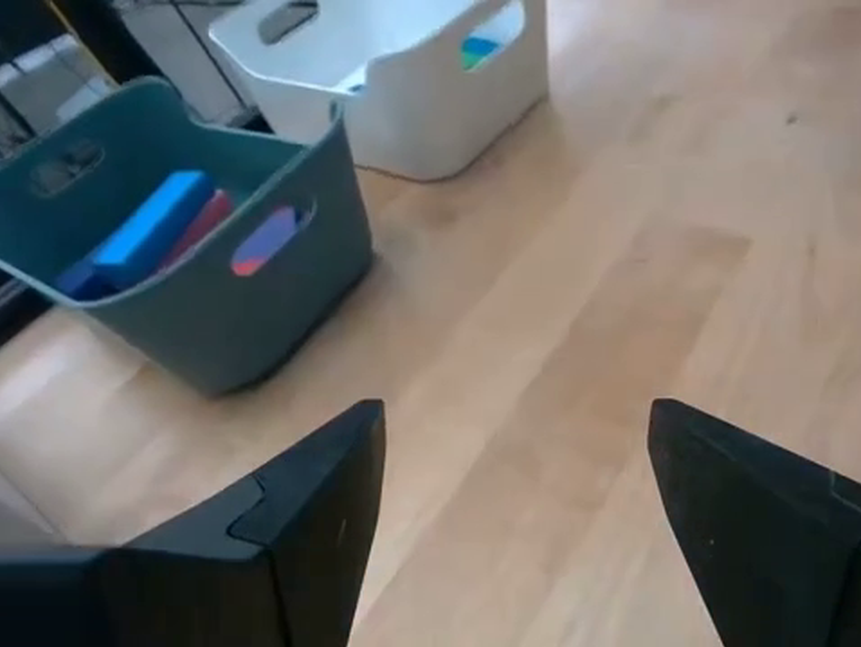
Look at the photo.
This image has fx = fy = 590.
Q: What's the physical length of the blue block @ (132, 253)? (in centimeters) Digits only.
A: 7.9
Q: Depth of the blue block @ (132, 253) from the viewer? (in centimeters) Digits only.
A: 28.6
